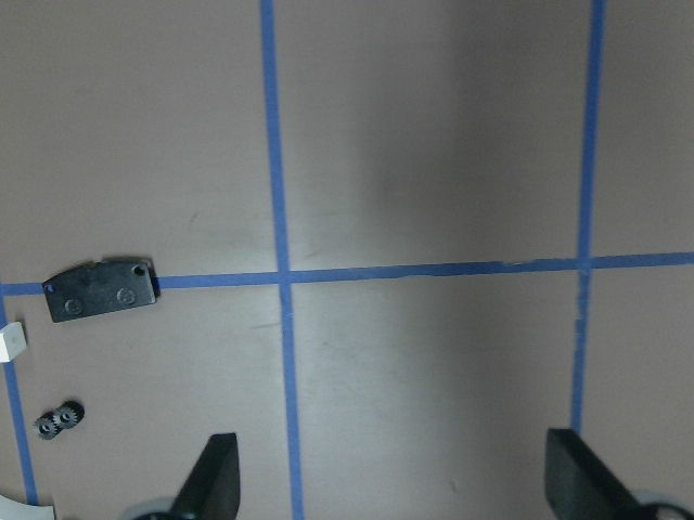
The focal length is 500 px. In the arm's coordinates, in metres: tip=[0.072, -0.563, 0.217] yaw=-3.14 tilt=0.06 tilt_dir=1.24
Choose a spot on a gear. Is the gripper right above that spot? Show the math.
Gear: at (59, 420)
Spot straight below the gripper: (373, 284)
Gap right in the picture: about -0.256 m
Gap up in the picture: about -0.108 m
Picture right, in the arm's axes = (cos(yaw), sin(yaw)) = (cos(-3.14), sin(-3.14)) = (-1.000, -0.002)
Picture up, in the arm's axes = (-sin(yaw), cos(yaw)) = (0.002, -1.000)
Move = gap right * picture right + gap up * picture up = -0.256 * (-1.000, -0.002) + (-0.108) * (0.002, -1.000) = (0.256, 0.109) m
Goal = tip + move = (0.072, -0.563) + (0.256, 0.109) = (0.328, -0.454) m
Distance to move = sqrt(0.256^2 + 0.109^2) = 0.278 m
Lined up (within 0.02 m)? 0.278 >= 0.02, so no
